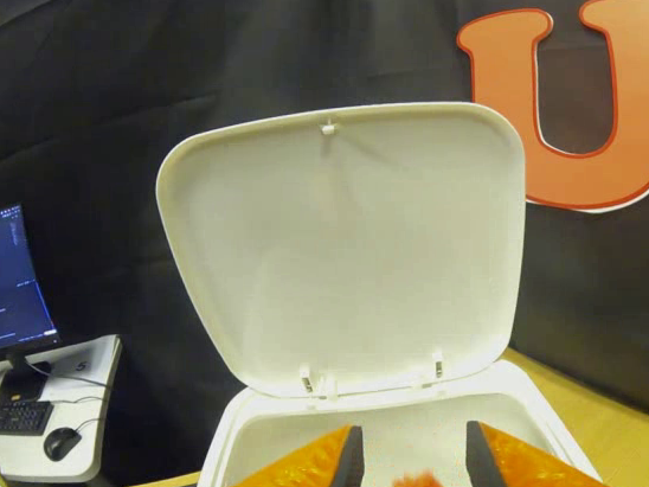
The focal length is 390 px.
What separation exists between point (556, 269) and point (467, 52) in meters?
0.37

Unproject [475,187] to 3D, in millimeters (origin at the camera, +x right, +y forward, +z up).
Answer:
(78, 185, 34)

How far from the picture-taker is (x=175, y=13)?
690mm

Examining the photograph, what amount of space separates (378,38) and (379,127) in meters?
0.56

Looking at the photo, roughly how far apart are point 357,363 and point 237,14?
32.92 inches

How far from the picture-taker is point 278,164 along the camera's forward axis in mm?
181

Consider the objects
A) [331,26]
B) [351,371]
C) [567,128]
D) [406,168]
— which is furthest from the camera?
[331,26]

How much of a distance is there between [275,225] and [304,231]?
0.63 inches

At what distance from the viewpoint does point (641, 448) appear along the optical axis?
0.31 metres

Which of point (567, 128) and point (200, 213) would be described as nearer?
point (200, 213)

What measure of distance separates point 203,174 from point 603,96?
0.39 metres

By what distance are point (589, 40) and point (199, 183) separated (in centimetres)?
41.5

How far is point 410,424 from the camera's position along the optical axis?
9.80 inches

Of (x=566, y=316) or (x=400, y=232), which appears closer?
(x=400, y=232)

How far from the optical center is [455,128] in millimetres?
171

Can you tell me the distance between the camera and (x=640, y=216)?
11.55 inches

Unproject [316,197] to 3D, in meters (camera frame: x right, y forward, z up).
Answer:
(-0.004, 0.190, 0.026)

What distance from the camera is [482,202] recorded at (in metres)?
0.19

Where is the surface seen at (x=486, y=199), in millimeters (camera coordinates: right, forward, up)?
(85, 188, 28)

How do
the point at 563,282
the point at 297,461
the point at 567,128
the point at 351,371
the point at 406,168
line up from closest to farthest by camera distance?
1. the point at 297,461
2. the point at 406,168
3. the point at 351,371
4. the point at 567,128
5. the point at 563,282

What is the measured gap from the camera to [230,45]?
2.377 ft

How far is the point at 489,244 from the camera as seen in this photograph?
0.657ft
